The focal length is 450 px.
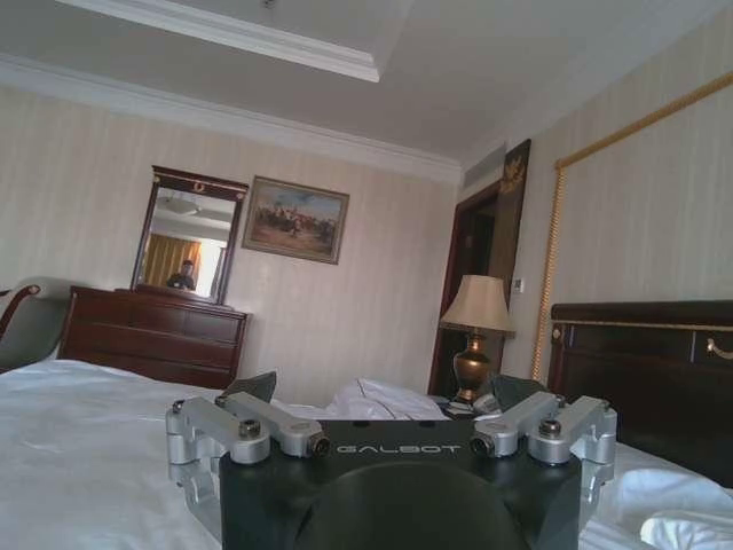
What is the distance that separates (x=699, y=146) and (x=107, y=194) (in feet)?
12.106

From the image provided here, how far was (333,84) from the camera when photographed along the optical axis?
3026 mm

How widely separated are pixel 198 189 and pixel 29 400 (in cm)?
268.4

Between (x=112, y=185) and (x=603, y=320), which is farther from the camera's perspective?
(x=112, y=185)

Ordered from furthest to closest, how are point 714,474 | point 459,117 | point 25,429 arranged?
point 459,117 > point 714,474 > point 25,429

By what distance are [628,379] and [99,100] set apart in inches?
155.48

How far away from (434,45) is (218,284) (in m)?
2.288

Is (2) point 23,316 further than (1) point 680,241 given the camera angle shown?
Yes

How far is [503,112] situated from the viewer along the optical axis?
307.6cm

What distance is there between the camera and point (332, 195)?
3.774 meters

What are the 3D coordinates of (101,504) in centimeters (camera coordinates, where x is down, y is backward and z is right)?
(34.2, -67.6, -39.5)

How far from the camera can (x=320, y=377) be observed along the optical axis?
3.657 metres

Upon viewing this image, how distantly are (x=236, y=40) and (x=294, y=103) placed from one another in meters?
0.720

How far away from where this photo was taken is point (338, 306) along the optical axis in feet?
12.218

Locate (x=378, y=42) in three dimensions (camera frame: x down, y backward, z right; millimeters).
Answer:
(-1429, -2699, 99)

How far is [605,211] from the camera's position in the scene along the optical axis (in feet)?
6.610

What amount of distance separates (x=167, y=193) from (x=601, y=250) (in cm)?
304.6

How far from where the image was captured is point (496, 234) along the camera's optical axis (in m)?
3.020

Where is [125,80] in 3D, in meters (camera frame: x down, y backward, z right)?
(-1.512, -3.385, -1.799)

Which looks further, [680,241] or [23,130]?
[23,130]

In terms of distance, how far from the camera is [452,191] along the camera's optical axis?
396.4 centimetres

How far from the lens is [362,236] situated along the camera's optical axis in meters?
3.799

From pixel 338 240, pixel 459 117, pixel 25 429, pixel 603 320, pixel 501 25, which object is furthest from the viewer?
pixel 338 240
